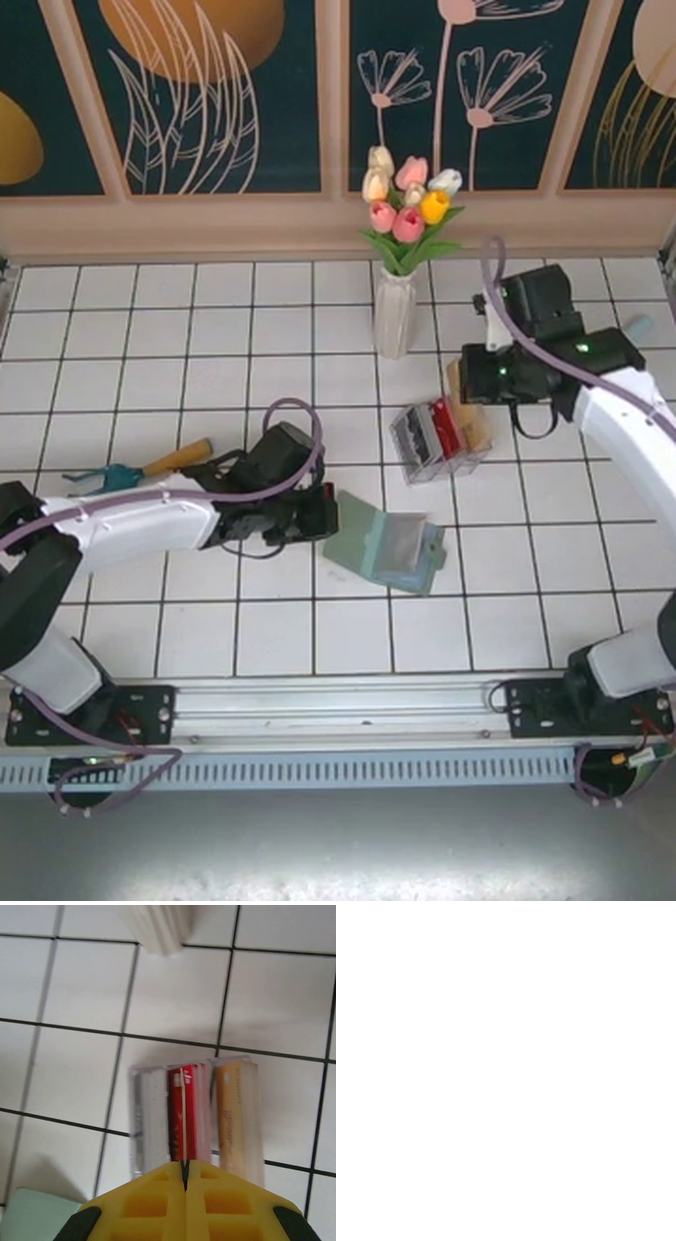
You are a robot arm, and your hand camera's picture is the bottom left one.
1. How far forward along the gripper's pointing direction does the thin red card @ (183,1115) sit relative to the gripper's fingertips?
Looks like 11.1 centimeters.
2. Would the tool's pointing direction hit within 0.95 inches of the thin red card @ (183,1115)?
No
